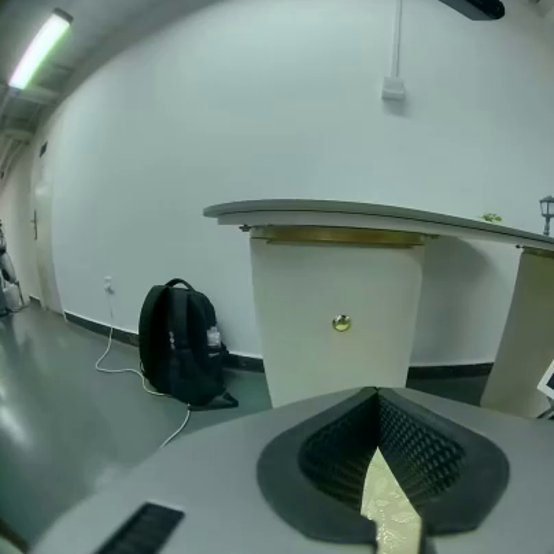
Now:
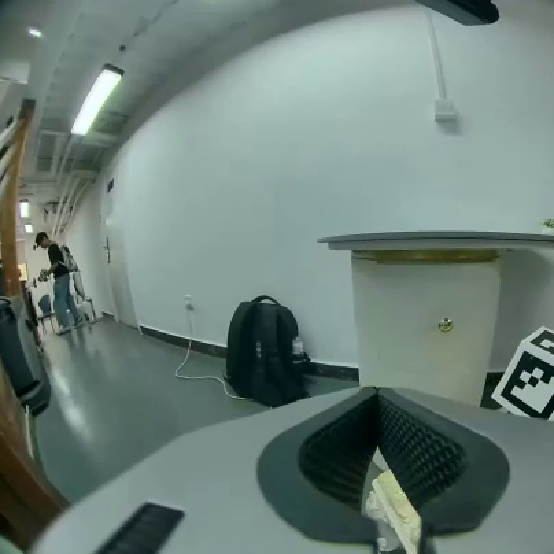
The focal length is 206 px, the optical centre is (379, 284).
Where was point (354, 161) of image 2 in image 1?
[287, 132]
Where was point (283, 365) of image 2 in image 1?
[195, 358]
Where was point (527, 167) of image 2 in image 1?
[472, 160]
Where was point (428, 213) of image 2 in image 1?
[361, 195]
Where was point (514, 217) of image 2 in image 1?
[453, 208]
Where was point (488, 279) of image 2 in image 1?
[408, 268]
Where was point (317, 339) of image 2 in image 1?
[235, 329]
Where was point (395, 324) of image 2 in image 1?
[287, 317]
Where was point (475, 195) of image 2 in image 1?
[413, 181]
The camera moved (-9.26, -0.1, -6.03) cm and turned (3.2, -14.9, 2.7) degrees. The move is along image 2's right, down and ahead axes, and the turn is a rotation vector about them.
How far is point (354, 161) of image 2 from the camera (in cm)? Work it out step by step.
Same point in image 1: (287, 132)
Lens distortion: too large to triangulate
Depth ≈ 86.7 cm
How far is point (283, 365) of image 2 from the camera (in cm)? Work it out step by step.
Same point in image 1: (195, 358)
Lens distortion: too large to triangulate
Depth ≈ 82.7 cm
